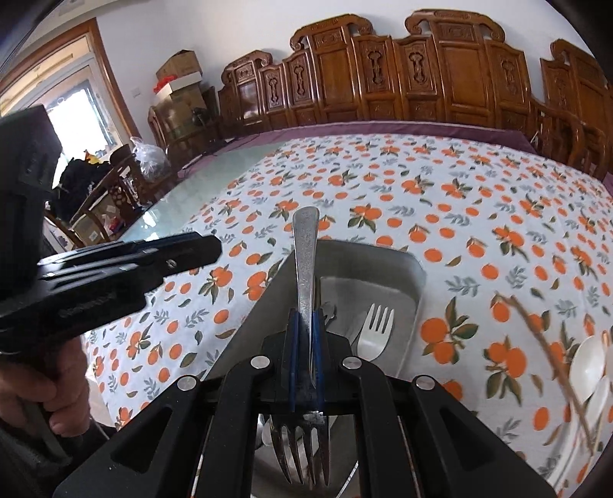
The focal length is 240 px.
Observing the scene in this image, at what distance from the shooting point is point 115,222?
106.2 cm

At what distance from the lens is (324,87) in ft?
3.62

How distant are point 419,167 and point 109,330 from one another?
64.3 centimetres

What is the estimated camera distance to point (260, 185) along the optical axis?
49.8 cm

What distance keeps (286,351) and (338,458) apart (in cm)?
12.4

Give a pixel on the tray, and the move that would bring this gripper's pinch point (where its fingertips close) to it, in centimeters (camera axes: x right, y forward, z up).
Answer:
(383, 261), offset (6.8, 7.2, 3.4)

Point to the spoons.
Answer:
[590, 360]

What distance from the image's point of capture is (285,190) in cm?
44.1

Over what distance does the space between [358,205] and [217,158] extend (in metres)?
0.76

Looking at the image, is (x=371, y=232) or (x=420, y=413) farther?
(x=371, y=232)

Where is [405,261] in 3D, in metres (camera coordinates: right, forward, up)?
(0.084, 0.185, -0.002)

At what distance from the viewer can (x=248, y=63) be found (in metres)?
1.23

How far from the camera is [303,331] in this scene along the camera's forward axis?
11.2cm

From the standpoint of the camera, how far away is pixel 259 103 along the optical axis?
4.603ft

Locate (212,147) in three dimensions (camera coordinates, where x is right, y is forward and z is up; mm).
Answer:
(-724, 1593, 867)

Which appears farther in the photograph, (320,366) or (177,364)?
(177,364)

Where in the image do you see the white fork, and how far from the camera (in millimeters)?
[376,330], 188 millimeters

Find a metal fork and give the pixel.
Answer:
(305, 261)

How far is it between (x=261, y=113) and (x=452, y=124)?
4.118ft

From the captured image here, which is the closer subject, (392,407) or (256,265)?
(392,407)

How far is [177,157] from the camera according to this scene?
4.866 feet
